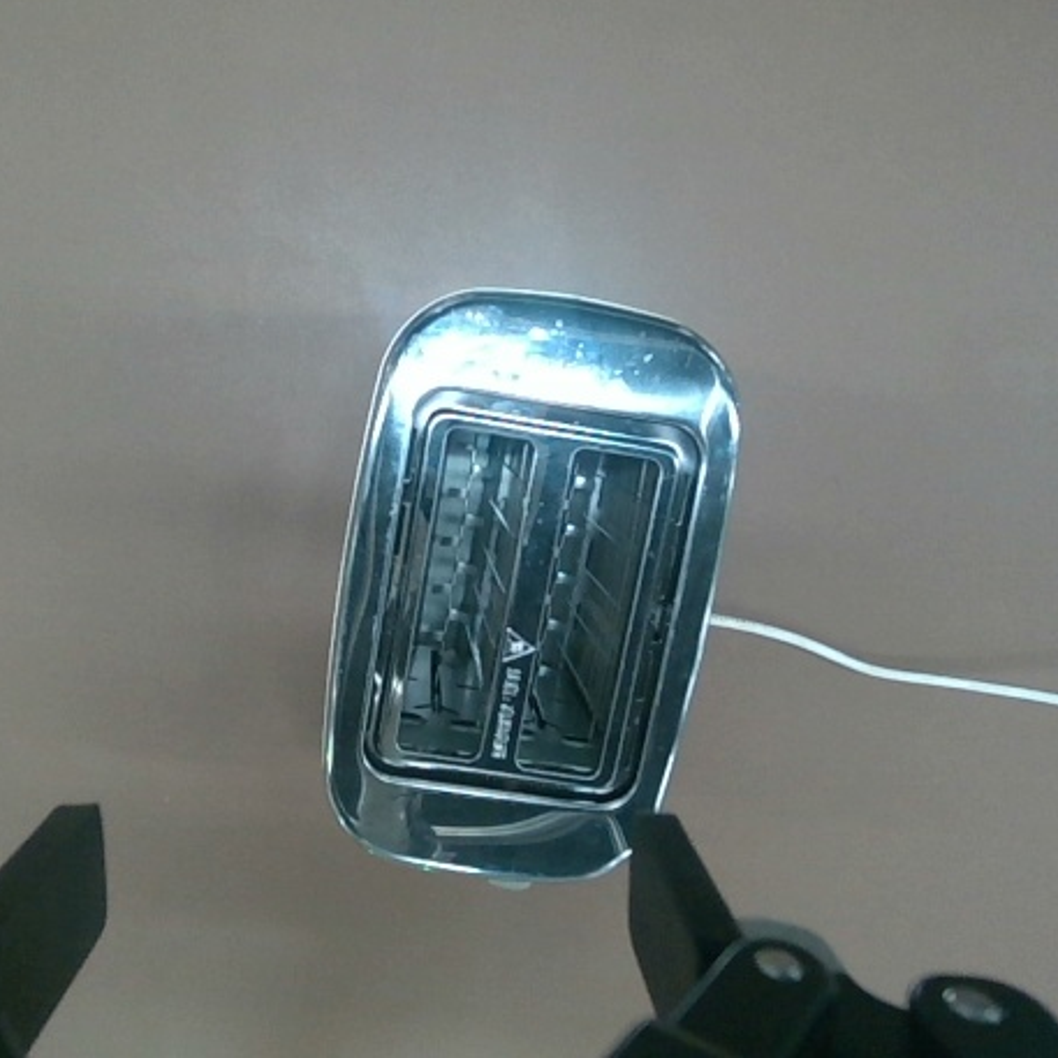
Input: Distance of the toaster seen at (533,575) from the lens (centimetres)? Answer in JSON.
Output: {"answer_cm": 37.1}
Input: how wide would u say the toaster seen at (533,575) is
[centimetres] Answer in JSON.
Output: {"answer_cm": 15.5}
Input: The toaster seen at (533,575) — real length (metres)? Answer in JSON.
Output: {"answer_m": 0.248}
